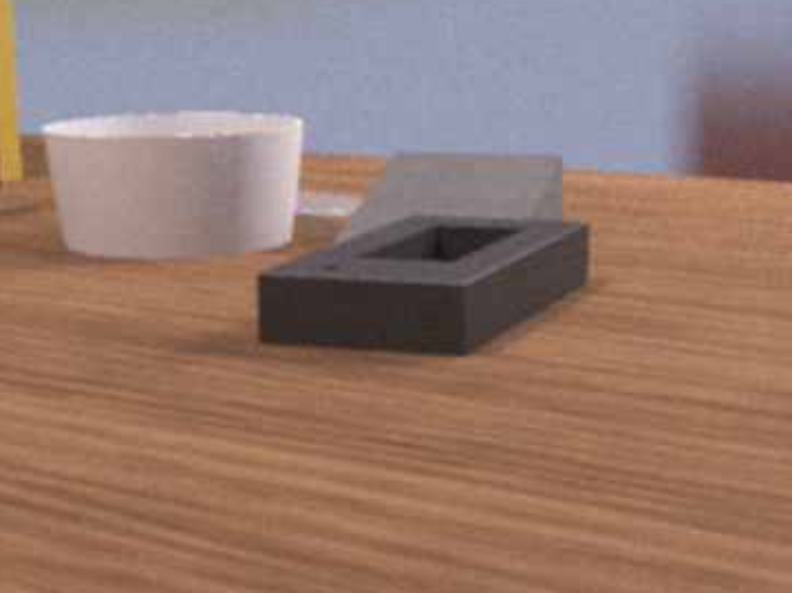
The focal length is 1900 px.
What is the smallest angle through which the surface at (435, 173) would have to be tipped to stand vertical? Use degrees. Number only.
69

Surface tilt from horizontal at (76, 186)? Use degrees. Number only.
82

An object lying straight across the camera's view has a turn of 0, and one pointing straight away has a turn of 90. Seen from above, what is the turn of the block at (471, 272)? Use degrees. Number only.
69

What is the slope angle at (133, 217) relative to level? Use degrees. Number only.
82

